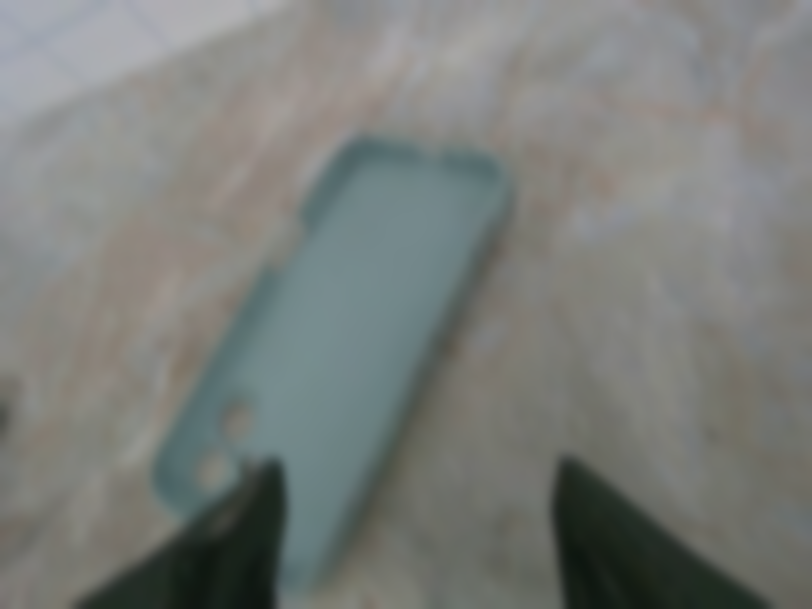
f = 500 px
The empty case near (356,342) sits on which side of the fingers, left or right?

From what I can see, left.

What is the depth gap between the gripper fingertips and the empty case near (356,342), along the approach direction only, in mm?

Approximately 74 mm.

